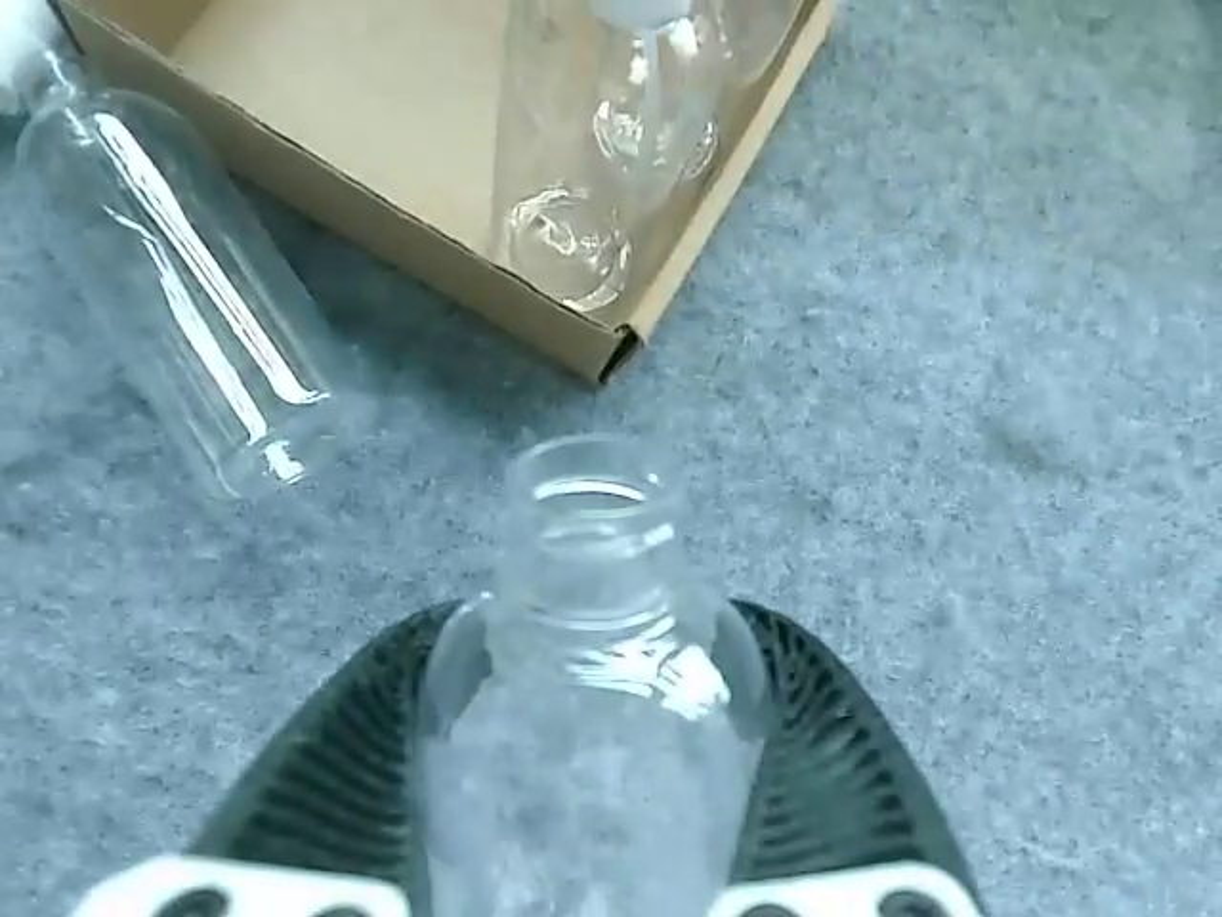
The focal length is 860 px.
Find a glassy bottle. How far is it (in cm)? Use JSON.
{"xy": [214, 325], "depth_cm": 21.5}
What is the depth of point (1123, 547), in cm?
25.4
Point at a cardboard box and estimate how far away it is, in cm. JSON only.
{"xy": [354, 106], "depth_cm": 23.5}
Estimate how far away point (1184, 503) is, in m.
0.261
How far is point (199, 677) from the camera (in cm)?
19.8
